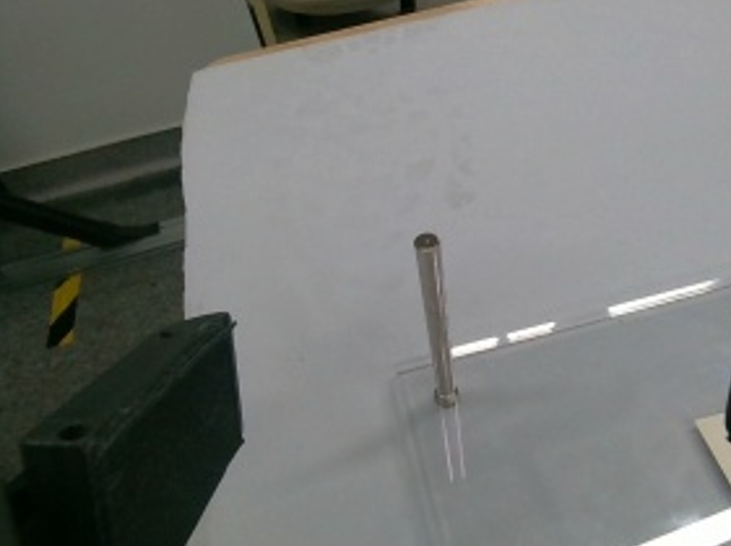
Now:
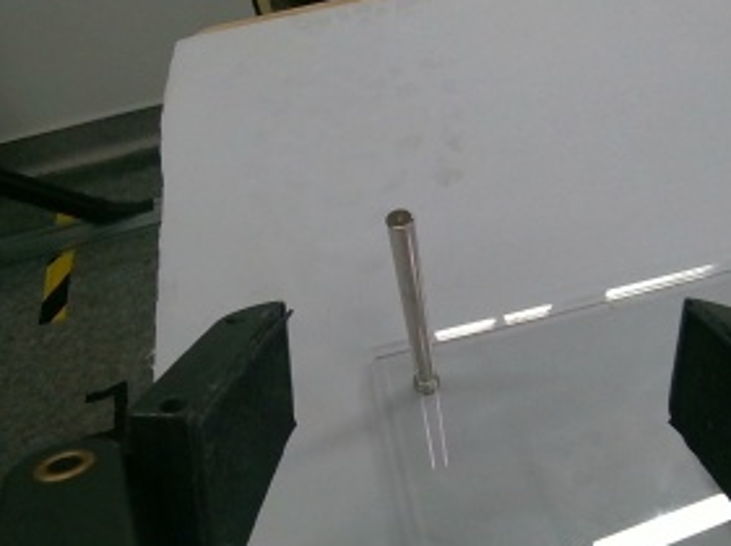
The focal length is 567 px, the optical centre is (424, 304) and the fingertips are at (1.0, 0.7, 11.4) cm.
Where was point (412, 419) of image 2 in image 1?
[433, 432]
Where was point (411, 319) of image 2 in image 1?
[434, 335]
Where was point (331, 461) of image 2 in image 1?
[356, 473]
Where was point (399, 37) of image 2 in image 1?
[407, 66]
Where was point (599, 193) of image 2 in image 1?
[604, 212]
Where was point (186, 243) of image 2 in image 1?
[210, 266]
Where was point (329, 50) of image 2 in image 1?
[340, 79]
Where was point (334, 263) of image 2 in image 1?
[354, 284]
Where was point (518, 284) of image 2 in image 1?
[530, 301]
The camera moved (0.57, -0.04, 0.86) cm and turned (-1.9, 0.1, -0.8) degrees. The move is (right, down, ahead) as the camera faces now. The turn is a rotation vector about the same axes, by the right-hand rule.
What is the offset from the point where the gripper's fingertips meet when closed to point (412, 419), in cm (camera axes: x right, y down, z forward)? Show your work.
Match in image 1: (433, 432)
Lens distortion: small
Corrected for the turn = (433, 432) rotated by (1.9, -0.1, 0.8) degrees = (430, 412)
Shift in x = 430 − 412 = 18 px
Pixels from centre = 430 − 424 = 6 px
Depth = (focal length × move right − pixels from centre × move ahead) / shift = (567 × 0.57 − 6 × 0.86) / 18 = (323.19 − 5.16) / 18 = 318.03 / 18 = 17.7 cm
Right of the camera = (x − centre x) × depth / focal length = (412 − 424) × 17.7 / 567 = -0.4 cm
Down from the camera = (y − centre y) × depth / focal length = (419 − 304) × 17.7 / 567 = 3.6 cm
Offset = (right, down, depth) − fingertips = (-0.4, 3.6, 17.7) − (1.0, 0.7, 11.4) = (-1.4, 2.9, 6.3) cm
Between the fingers? no
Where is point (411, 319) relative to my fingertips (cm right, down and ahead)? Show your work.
Match in image 1: (434, 335)
Lens distortion: small
Corrected for the turn = (434, 335) rotated by (1.9, -0.1, 0.8) degrees = (433, 316)
Shift in x = 433 − 411 = 22 px
Pixels from centre = 433 − 424 = 9 px
Depth = (focal length × move right − pixels from centre × move ahead) / shift = (567 × 0.57 − 9 × 0.86) / 22 = (323.19 − 7.74) / 22 = 315.45 / 22 = 14.3 cm
Right of the camera = (x − centre x) × depth / focal length = (411 − 424) × 14.3 / 567 = -0.3 cm
Down from the camera = (y − centre y) × depth / focal length = (319 − 304) × 14.3 / 567 = 0.4 cm
Offset = (right, down, depth) − fingertips = (-0.3, 0.4, 14.3) − (1.0, 0.7, 11.4) = (-1.3, -0.3, 2.9) cm
Between the fingers? no
